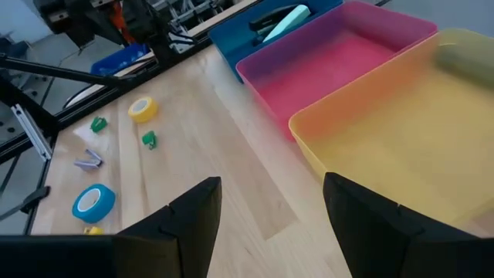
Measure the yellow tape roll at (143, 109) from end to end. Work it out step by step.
Physical size ≈ 5.9 cm
Opposite edges: (134, 119), (153, 100)
Apparent size = √((153 − 134)² + (119 − 100)²) = 27 px
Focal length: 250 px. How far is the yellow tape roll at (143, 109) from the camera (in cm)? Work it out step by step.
Depth = focal length × physical size / apparent size = 250 × 5.9 / 27 = 54.6 cm
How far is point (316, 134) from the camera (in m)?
0.349
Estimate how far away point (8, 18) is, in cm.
369.9
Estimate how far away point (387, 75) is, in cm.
33.2
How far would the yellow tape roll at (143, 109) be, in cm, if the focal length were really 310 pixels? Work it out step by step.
Depth = focal length × physical size / apparent size = 310 × 5.9 / 27 = 67.7 cm
